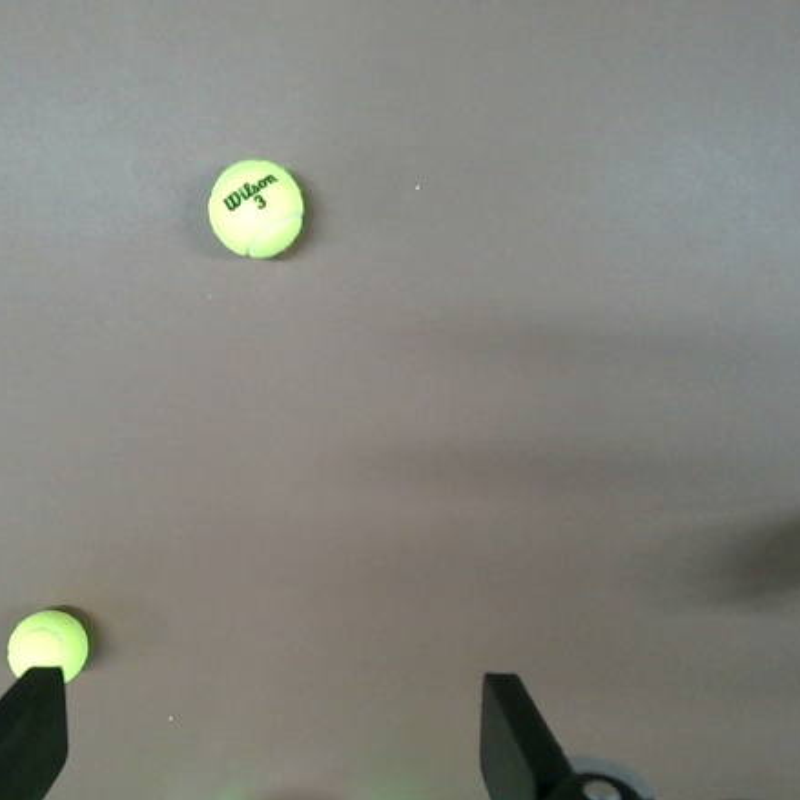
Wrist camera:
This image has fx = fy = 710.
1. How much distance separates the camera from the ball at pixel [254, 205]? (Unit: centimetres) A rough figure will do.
49
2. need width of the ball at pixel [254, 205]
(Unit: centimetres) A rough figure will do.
7
